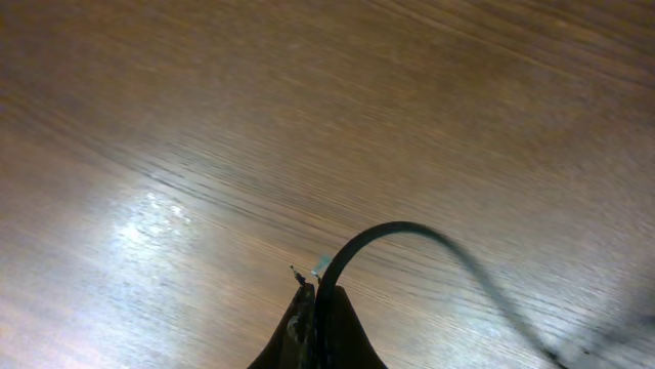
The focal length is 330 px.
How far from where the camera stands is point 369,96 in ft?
0.672

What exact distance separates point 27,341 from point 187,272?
249 mm

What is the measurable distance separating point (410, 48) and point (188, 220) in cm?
20.5

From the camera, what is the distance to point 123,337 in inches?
12.96

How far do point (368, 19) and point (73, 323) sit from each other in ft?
1.311

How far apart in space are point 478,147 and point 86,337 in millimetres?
412

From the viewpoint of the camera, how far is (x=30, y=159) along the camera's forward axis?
0.278m

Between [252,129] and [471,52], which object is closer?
[471,52]

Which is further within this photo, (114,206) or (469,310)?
(114,206)

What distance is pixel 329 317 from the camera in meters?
0.074

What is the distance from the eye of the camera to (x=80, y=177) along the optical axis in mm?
274

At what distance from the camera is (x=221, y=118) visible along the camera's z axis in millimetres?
230

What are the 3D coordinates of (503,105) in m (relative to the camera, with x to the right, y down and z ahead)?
(0.101, -0.046, 0.191)

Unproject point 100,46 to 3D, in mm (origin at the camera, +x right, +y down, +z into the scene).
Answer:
(-160, -97, 231)

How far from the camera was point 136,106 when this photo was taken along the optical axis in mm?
240

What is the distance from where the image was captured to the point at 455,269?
230 mm

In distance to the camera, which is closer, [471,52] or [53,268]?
[471,52]
